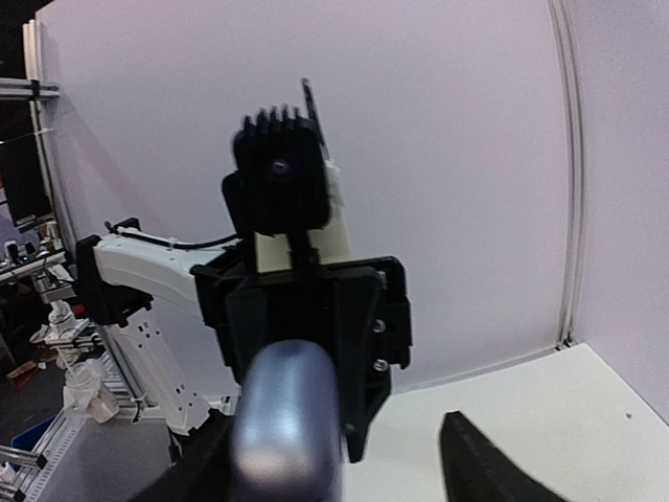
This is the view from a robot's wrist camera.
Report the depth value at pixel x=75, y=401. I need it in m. 0.610 meters
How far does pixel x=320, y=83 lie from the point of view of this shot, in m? 0.541 meters
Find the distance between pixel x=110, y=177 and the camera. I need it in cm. 56.8 centimeters
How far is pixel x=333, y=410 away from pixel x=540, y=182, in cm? 68.6 centimeters
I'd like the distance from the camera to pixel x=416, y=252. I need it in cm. 64.4 centimeters
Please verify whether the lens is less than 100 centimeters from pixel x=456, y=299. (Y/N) Y
